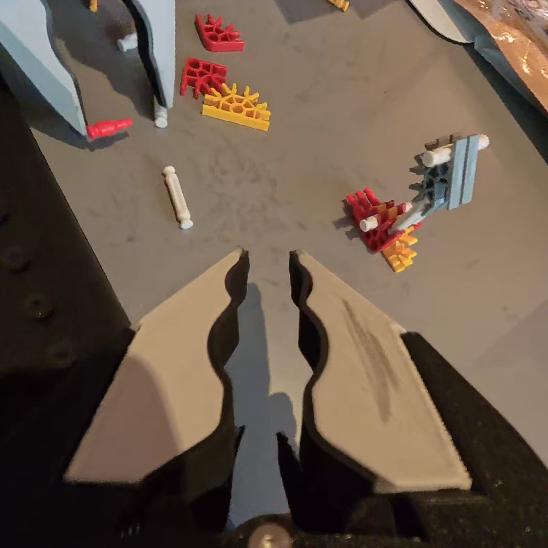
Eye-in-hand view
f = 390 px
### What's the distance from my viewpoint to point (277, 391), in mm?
175 mm

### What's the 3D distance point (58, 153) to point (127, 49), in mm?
80 mm

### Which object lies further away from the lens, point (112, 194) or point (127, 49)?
point (127, 49)

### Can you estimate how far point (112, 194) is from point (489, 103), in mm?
274 mm

